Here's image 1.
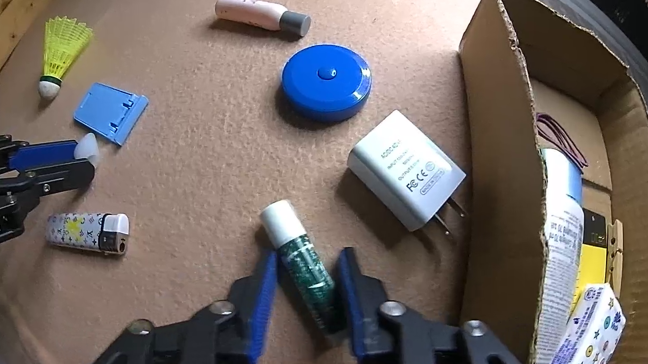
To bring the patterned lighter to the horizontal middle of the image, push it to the right.
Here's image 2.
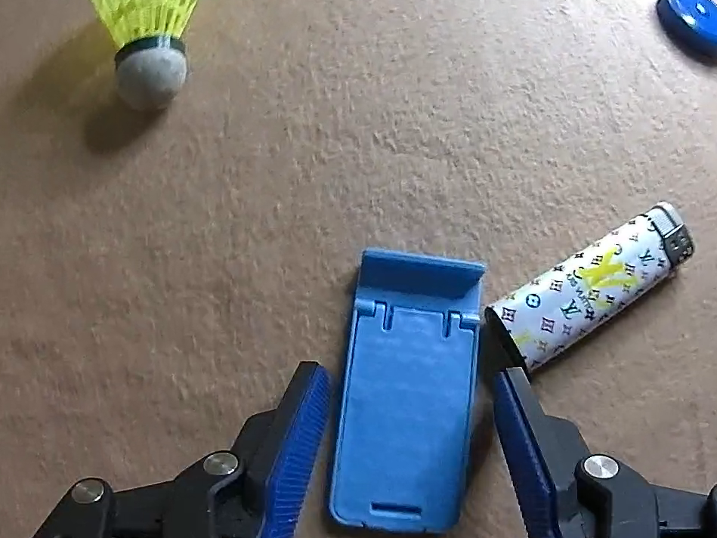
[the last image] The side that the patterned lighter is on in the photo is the right.
